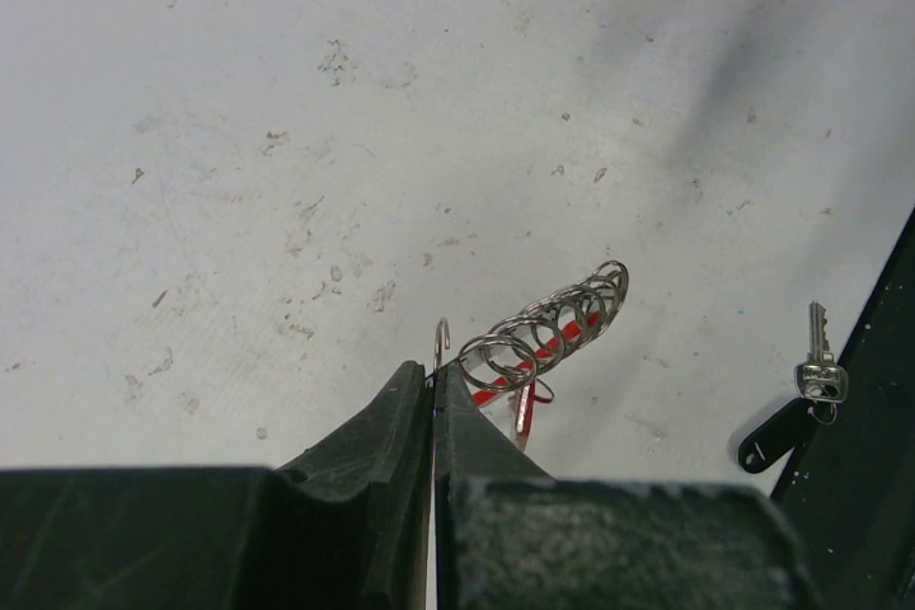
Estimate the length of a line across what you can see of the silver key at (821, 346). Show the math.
True span ≈ 5.1 cm
Edges: (821, 305), (821, 402)
Span in the image = 402 - 305 = 97 px
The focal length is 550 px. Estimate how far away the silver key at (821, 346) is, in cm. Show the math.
Depth = focal length * true span / span in the image = 550 * 5.1 / 97 = 28.9 cm
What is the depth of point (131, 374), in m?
0.326
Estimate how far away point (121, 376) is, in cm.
32.6
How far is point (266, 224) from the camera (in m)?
0.343
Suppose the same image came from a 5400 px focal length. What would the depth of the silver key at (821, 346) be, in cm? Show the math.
Depth = focal length * true span / span in the image = 5400 * 5.1 / 97 = 283.9 cm
